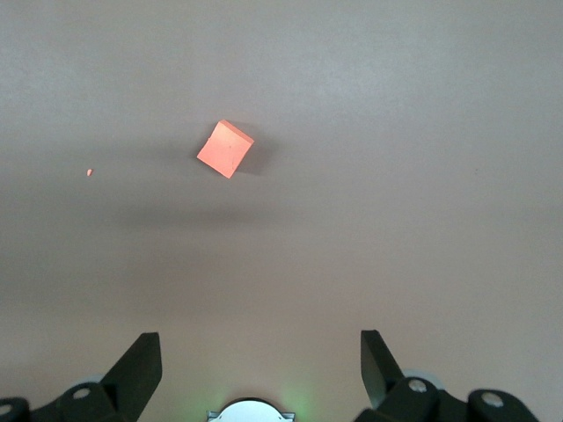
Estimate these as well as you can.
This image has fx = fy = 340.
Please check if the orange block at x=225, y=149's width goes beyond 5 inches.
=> no
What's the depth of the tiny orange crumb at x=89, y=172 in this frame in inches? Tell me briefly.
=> Its depth is about 22.7 inches.
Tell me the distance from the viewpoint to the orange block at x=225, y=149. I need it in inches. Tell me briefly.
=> Depth: 20.0 inches.
